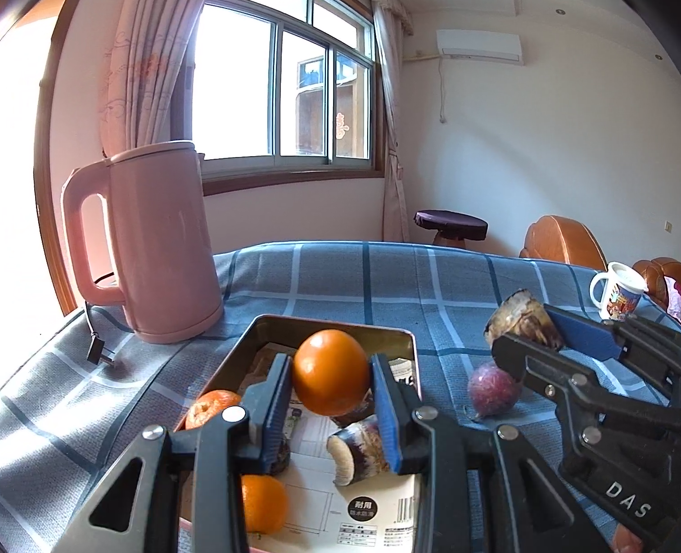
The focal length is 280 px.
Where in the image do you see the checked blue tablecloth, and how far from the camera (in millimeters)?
(429, 290), 384 millimeters

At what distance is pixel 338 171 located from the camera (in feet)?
5.670

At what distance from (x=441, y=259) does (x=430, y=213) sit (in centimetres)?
182.8

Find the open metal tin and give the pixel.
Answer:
(339, 329)

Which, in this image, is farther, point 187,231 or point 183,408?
point 187,231

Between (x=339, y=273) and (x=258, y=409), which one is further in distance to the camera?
(x=339, y=273)

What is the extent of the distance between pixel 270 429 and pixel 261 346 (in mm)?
201

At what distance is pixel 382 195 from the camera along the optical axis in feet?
7.719

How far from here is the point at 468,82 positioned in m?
1.820

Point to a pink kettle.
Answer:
[159,245]

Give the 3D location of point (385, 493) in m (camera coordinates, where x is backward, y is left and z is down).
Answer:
(-0.136, -0.031, 0.140)

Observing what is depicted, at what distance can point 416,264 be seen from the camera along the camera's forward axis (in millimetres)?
404

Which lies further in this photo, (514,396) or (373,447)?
(514,396)

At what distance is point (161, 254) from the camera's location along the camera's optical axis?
25.3cm

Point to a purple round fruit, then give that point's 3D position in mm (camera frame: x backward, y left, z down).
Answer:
(494, 389), at (-179, -122, 87)

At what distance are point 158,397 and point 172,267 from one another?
144 millimetres

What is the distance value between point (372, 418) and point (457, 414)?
0.093 metres

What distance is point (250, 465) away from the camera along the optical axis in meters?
0.061

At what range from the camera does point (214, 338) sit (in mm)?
288

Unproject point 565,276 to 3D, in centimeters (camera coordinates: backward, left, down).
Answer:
(-38.6, -41.8, -0.7)

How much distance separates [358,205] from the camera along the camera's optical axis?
2.060 meters
